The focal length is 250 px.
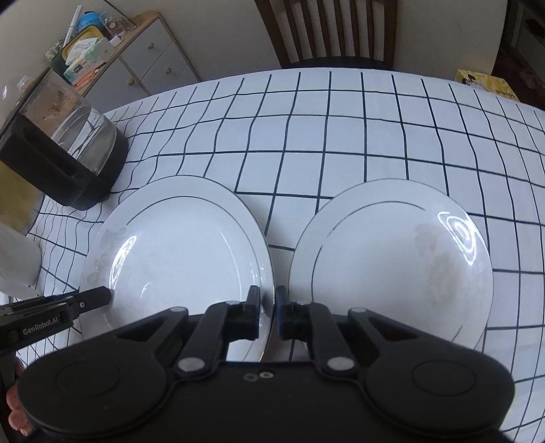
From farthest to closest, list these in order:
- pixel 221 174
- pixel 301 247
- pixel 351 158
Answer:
pixel 221 174, pixel 351 158, pixel 301 247

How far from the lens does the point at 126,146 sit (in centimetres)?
31.0

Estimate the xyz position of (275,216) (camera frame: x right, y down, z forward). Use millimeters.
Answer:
(6, -13, 213)

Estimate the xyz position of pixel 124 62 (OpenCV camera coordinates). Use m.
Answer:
(-0.464, -0.548, 0.583)

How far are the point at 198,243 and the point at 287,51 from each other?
0.87 meters

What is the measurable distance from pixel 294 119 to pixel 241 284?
0.573 feet

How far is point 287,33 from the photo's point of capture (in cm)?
68.9

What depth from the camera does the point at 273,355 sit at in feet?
0.56

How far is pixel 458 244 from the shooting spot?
15.5 centimetres

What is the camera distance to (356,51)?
2.331 feet

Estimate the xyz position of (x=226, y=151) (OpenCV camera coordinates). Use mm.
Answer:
(-43, -84, 254)

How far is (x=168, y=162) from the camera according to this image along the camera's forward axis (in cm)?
27.5

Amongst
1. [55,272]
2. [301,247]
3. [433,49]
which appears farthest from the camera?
[433,49]

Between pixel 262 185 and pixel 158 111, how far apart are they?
235 millimetres

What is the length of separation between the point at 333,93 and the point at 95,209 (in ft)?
1.10

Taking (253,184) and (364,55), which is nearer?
(253,184)

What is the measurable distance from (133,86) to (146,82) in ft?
0.23

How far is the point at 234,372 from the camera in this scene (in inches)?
2.16

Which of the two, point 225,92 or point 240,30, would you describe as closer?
point 225,92

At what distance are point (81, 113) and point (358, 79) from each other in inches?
13.50

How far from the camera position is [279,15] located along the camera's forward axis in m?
0.63

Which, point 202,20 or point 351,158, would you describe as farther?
point 202,20

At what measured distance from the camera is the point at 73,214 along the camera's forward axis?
30.5 centimetres
